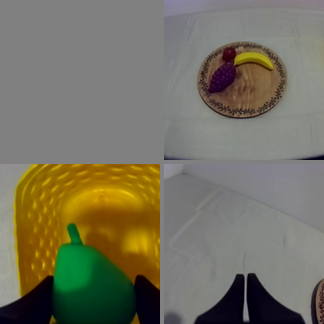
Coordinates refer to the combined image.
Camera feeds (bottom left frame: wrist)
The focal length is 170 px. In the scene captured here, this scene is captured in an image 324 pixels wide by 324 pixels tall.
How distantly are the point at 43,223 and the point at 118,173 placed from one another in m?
0.117

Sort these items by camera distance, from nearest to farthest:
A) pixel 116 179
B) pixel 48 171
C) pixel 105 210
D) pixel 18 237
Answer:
1. pixel 18 237
2. pixel 48 171
3. pixel 116 179
4. pixel 105 210

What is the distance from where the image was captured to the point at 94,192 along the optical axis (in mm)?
240

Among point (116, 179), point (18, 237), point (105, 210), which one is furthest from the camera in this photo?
point (105, 210)

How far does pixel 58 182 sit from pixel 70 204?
0.053 meters

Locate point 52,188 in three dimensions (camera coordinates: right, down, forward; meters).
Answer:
(-0.035, -0.069, 0.195)

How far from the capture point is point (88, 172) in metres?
0.198

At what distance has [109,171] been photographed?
20.1 centimetres

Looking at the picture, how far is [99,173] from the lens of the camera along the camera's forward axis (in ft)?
0.668

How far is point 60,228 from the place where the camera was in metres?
0.231

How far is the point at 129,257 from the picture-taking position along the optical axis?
9.07 inches

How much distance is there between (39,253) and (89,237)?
9.0 cm

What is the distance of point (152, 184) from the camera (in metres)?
0.189

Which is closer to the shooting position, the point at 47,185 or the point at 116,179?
the point at 47,185

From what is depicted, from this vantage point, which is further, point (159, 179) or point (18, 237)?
point (159, 179)

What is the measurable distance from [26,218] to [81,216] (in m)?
0.101

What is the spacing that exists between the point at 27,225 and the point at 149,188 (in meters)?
0.160

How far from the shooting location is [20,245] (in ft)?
0.488

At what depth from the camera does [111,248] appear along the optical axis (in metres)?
0.236

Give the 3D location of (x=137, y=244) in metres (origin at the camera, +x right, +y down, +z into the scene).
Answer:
(0.083, 0.001, 0.229)

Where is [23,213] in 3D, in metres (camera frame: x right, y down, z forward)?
(-0.057, -0.030, 0.156)
